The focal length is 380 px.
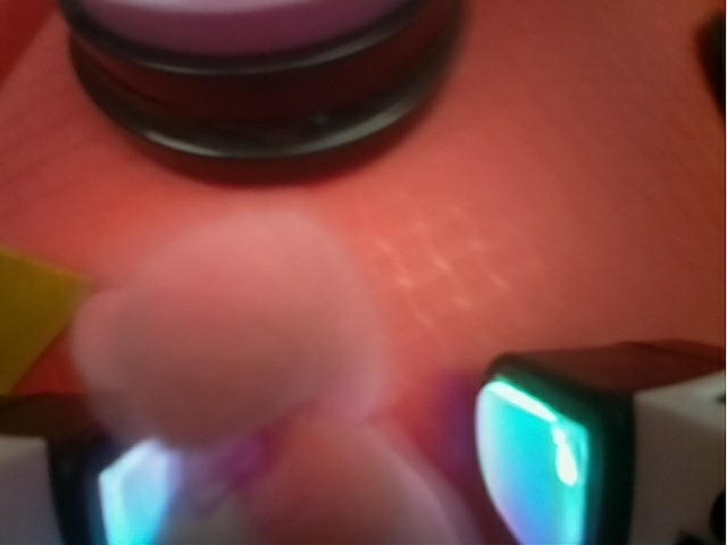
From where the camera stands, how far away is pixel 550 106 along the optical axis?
10.0cm

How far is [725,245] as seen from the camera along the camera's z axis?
0.094 meters
